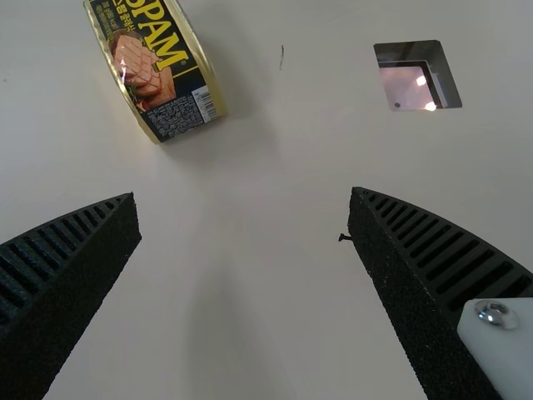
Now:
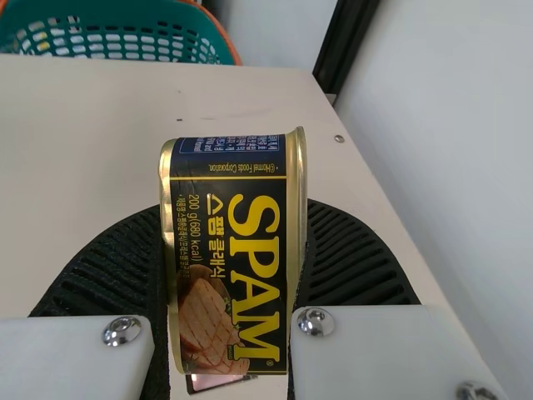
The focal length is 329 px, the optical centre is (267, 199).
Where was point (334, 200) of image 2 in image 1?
out of view
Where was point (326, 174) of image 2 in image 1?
out of view
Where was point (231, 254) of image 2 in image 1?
moved
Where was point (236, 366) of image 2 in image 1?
moved
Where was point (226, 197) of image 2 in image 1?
moved
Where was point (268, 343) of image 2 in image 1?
moved
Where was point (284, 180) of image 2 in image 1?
moved
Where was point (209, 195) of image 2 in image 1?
moved
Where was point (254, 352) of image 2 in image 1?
moved
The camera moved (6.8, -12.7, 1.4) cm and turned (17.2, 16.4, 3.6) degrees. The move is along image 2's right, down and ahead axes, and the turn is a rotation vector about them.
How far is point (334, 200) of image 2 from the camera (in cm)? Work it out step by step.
Match in image 1: out of view, so can't triangulate
Estimated depth ≈ 36.9 cm
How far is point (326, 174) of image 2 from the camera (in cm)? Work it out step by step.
Match in image 1: out of view, so can't triangulate
Estimated depth ≈ 38.9 cm
